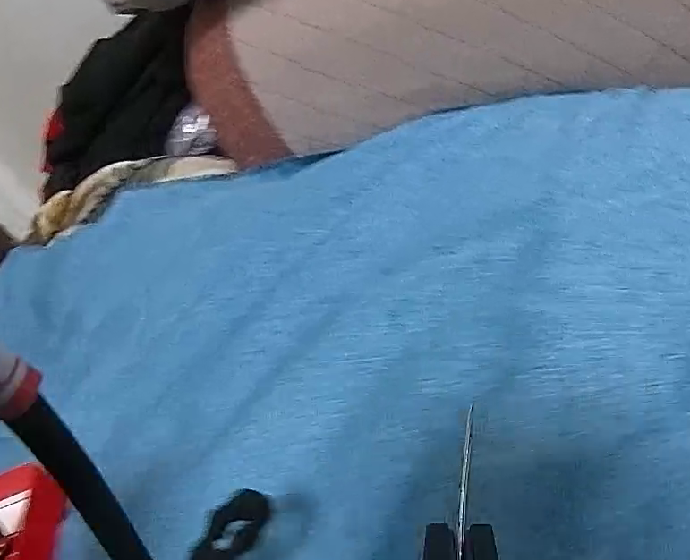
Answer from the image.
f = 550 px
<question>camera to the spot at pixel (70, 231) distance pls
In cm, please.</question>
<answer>Roughly 60.3 cm.</answer>
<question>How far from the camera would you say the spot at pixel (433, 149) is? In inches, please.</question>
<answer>Roughly 13.7 in.</answer>
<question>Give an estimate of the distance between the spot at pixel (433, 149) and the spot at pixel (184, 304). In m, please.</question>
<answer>Roughly 0.193 m.</answer>
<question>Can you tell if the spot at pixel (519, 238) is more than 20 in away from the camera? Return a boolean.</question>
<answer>False</answer>
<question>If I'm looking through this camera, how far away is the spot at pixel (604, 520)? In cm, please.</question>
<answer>Roughly 13.6 cm.</answer>
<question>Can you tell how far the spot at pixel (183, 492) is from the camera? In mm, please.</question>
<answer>Roughly 242 mm.</answer>
